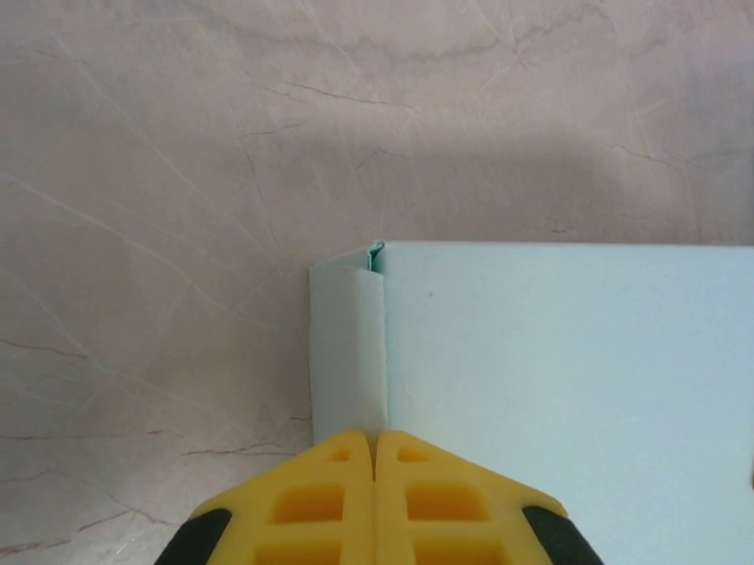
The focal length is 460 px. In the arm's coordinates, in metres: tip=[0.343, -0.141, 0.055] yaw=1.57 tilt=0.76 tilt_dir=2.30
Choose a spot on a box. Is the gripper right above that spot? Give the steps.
Box: pixel (584, 371)
Spot straight below the gripper: (290, 418)
Offset right in the picture ≈ 0.073 m
Offset up in the picture ≈ 0.010 m
Picture right, in the arm's axes = (cos(yaw), sin(yaw)) = (cos(1.57), sin(1.57)) = (0.001, 1.000)
Picture up, in the arm's axes = (-sin(yaw), cos(yaw)) = (-1.000, 0.001)
Move = offset right × picture right + offset up × picture up = 0.073 × (0.001, 1.000) + 0.010 × (-1.000, 0.001) = (-0.010, 0.073) m
Target = tip + move = (0.343, -0.141) + (-0.010, 0.073) = (0.333, -0.068) m
Distance to move = √((-0.010)² + 0.073²) = 0.074 m
Lined up (within 0.02 m)? 0.074 ≥ 0.02, so no
